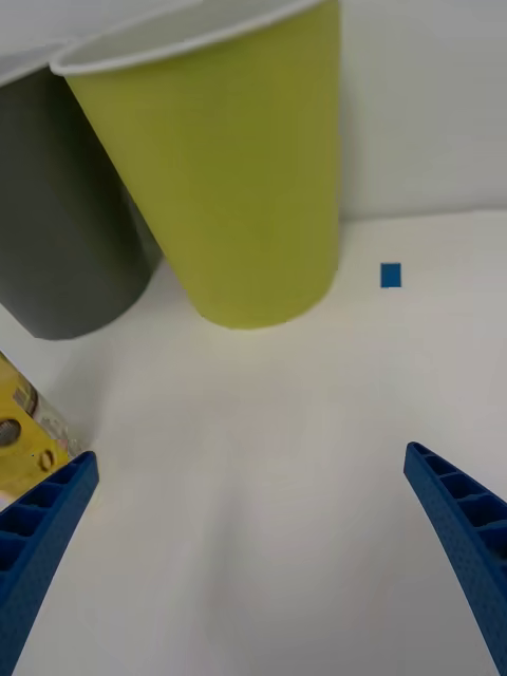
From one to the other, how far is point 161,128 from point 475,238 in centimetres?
32.7

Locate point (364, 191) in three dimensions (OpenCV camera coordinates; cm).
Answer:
(12.6, -16.4, 46.0)

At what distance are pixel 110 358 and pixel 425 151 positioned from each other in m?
0.377

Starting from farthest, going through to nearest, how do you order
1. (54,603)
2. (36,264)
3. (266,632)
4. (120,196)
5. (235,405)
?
(120,196) > (36,264) > (235,405) > (54,603) > (266,632)

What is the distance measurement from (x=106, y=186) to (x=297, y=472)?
30.7 centimetres

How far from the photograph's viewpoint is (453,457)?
267mm

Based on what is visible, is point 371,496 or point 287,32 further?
point 371,496

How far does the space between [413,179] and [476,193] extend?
7.0cm

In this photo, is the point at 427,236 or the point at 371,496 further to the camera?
the point at 427,236

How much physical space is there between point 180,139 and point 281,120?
6.4 centimetres

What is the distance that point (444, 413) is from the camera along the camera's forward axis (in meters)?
0.290

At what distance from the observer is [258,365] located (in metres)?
0.357

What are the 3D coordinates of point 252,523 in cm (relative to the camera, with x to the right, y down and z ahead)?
(0.1, 11.9, 26.5)

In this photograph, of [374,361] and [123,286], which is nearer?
[374,361]

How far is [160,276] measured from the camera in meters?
0.487

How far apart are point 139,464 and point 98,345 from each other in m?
0.156

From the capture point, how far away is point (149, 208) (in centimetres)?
31.8

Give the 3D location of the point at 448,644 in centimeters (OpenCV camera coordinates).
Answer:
(9.8, 15.2, 20.4)

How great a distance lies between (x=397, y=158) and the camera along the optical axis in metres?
0.427

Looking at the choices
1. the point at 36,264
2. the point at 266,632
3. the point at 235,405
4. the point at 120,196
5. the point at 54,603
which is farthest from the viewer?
the point at 120,196

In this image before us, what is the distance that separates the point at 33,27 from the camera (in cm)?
39.2

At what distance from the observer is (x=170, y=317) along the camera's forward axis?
42.8cm

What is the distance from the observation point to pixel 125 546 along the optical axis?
272mm
